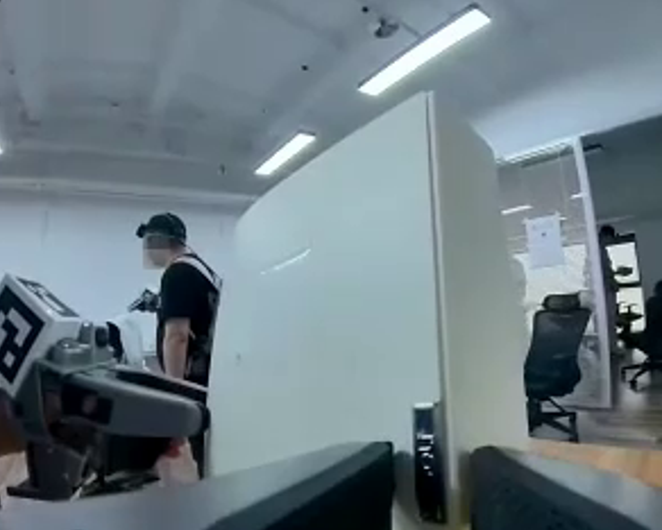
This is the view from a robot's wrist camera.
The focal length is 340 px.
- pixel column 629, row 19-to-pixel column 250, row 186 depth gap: 3.55 m
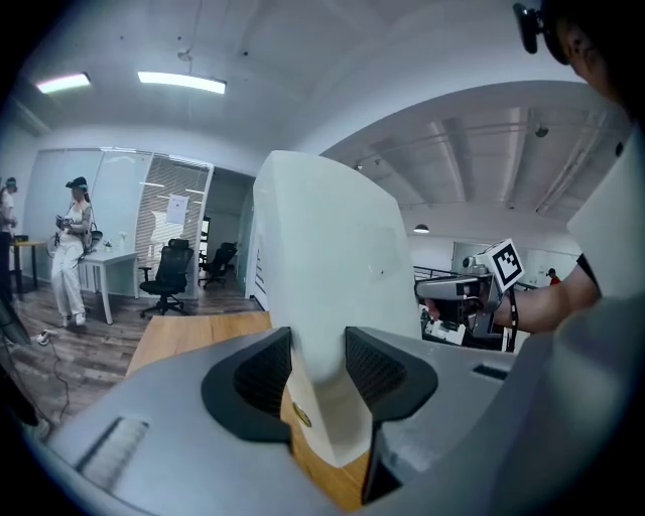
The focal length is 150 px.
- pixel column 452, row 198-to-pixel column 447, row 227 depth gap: 0.75 m
